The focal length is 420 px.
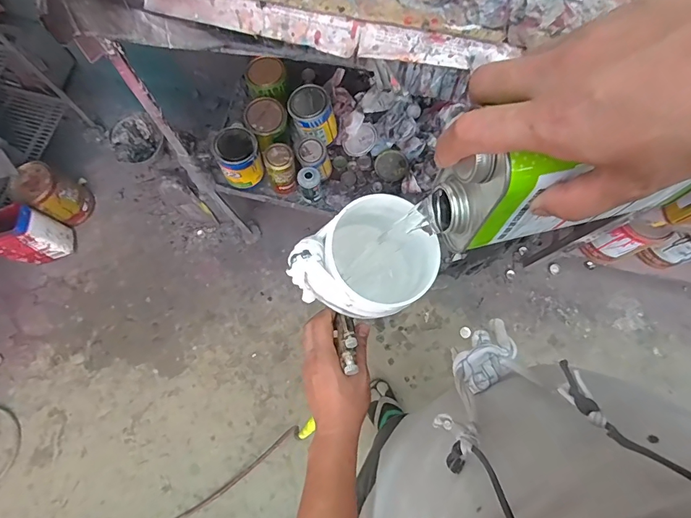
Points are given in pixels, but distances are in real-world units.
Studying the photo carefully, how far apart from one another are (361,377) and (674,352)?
1.428m

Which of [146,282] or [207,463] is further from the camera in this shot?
[146,282]

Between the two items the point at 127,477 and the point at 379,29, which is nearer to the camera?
the point at 379,29

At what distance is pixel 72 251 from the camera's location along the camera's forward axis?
1.493 m

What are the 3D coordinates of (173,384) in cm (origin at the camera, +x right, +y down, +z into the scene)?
(-56.4, 41.4, 136.7)

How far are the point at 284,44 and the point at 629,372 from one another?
57.46 inches

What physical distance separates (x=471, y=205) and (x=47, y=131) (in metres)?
1.783

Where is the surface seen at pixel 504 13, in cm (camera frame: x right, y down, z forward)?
(18.6, -28.7, 48.6)

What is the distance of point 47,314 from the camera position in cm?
147.2

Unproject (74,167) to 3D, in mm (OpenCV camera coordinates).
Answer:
(-1020, -343, 1564)

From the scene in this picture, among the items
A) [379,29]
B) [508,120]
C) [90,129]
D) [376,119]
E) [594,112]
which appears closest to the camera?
[594,112]

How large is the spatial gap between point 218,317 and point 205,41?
102.6 cm

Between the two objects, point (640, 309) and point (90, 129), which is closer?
point (640, 309)

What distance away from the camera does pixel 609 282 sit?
1452 mm

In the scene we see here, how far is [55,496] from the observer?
1.297 meters

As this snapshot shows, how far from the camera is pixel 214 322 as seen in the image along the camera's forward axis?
1424 millimetres

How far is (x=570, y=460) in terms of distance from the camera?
259mm

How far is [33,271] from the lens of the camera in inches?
59.69

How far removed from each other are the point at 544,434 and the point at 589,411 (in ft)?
0.158

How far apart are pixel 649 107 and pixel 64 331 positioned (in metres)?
1.718

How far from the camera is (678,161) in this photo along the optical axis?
0.173 metres

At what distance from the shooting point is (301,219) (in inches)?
57.49

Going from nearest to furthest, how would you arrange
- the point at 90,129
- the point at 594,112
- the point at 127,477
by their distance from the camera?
the point at 594,112, the point at 127,477, the point at 90,129
